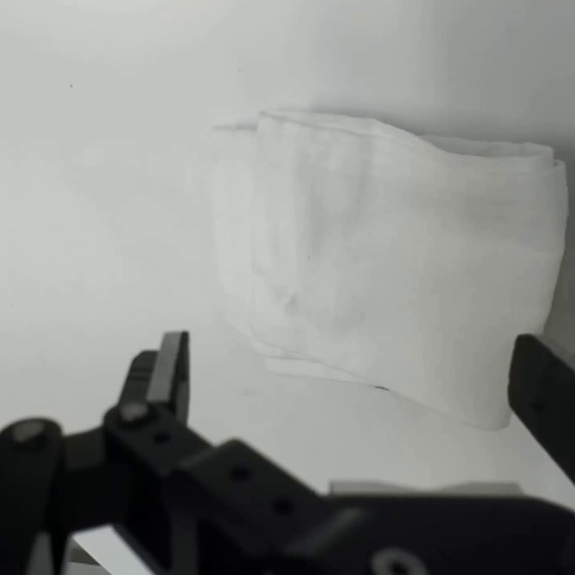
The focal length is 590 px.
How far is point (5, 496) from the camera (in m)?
0.092
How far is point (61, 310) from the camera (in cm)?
48.6
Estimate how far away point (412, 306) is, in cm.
30.5
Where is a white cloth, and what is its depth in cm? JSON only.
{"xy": [406, 232], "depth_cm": 28.9}
